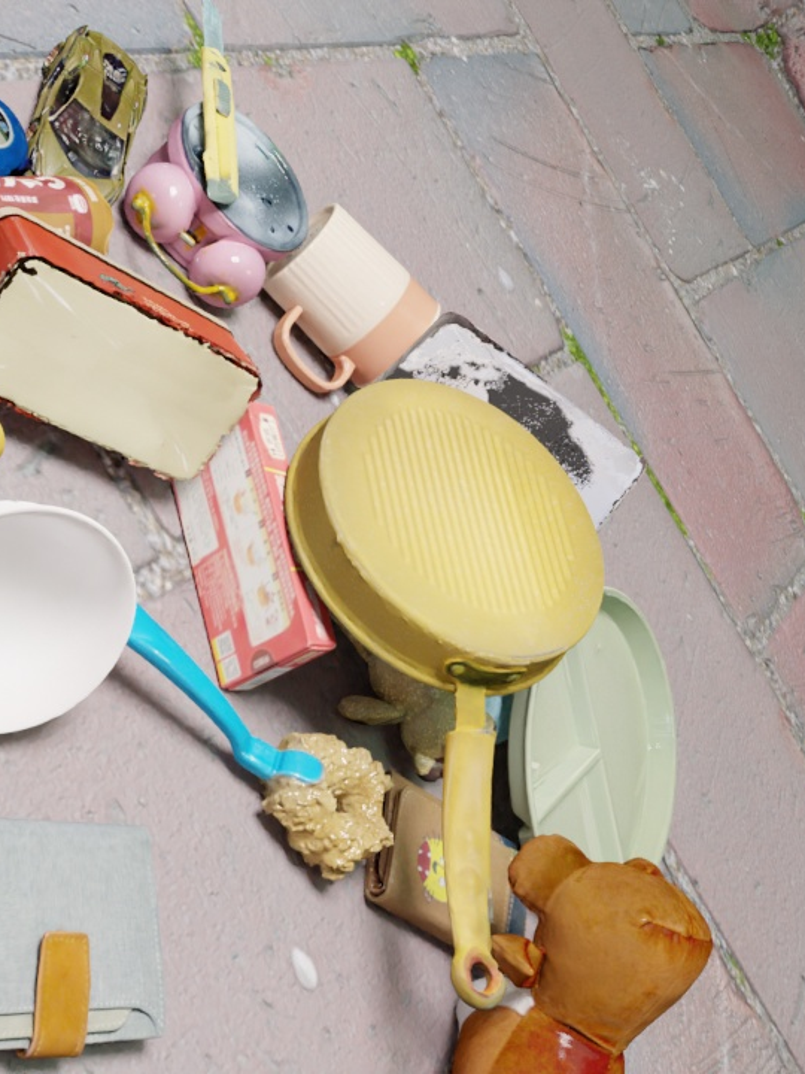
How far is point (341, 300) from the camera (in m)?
0.931
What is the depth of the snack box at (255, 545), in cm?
78.9
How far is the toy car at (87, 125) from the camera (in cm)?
88.1
